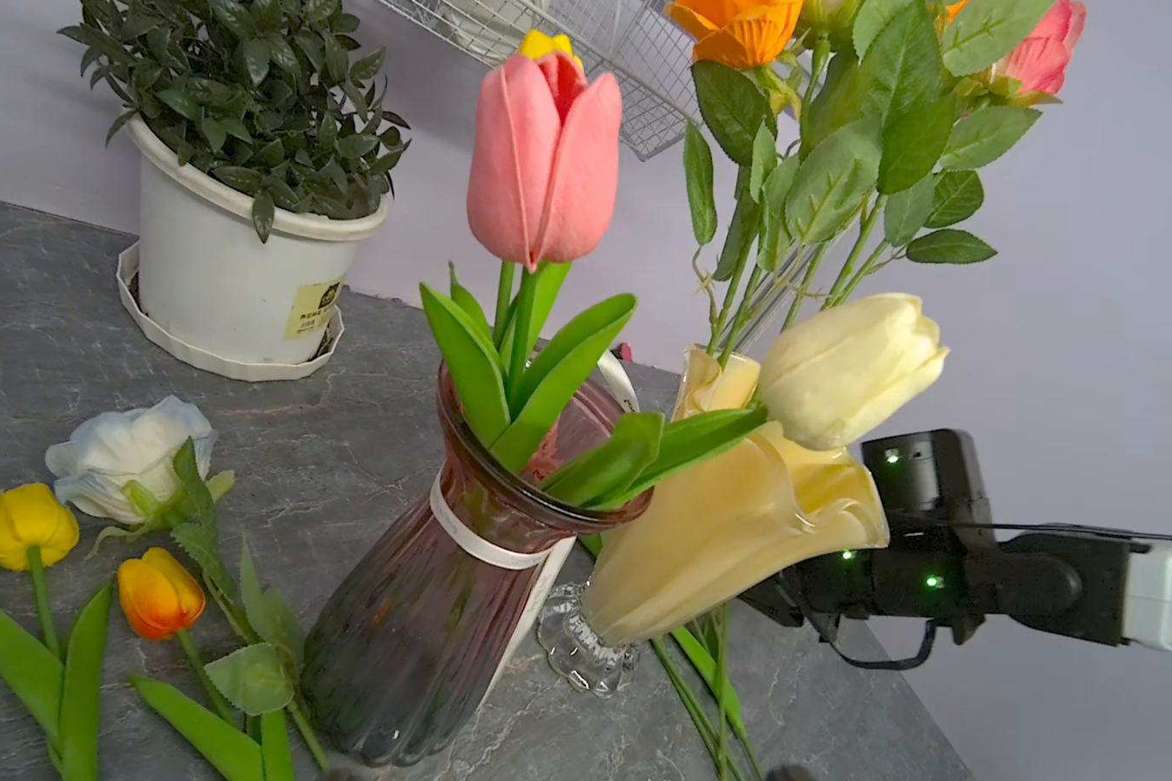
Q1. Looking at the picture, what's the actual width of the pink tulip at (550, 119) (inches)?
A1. 1.3

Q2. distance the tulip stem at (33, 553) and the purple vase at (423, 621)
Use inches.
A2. 7.9

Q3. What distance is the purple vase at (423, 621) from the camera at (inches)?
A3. 10.5

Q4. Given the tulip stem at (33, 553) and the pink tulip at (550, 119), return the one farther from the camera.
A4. tulip stem

